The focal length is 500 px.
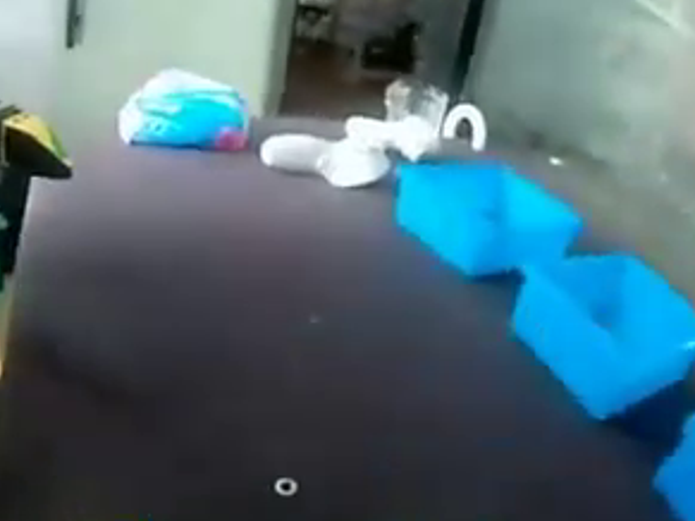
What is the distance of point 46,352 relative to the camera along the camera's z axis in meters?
0.243

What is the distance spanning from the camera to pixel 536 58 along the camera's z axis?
2.456 ft

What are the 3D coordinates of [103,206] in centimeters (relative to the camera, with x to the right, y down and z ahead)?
(-20.6, -4.9, 39.7)

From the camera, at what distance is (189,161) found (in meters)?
0.513

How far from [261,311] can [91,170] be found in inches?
10.62

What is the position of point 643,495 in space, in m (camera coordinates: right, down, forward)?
(0.188, 0.136, 0.248)

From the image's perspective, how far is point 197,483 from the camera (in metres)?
0.202

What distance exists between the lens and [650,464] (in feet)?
0.894

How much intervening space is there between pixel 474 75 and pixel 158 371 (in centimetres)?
80.7

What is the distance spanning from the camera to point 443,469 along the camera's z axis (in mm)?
241

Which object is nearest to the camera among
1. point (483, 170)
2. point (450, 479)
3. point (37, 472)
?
point (37, 472)

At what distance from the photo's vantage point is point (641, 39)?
1.862 feet

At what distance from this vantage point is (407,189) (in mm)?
467

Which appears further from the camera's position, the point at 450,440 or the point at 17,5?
the point at 17,5

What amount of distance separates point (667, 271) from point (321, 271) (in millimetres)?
495

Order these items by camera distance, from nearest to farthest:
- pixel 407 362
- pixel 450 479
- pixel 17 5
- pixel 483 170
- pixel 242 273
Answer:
pixel 450 479, pixel 407 362, pixel 242 273, pixel 483 170, pixel 17 5

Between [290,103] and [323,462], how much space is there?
1765 millimetres

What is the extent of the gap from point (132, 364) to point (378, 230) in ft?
0.871

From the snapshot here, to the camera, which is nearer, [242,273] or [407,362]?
[407,362]

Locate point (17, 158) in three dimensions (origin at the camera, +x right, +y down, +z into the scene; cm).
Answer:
(-17.5, -5.9, 22.8)

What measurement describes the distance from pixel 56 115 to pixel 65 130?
6.5 cm

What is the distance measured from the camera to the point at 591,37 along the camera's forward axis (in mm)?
643

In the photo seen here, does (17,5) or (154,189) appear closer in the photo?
(154,189)
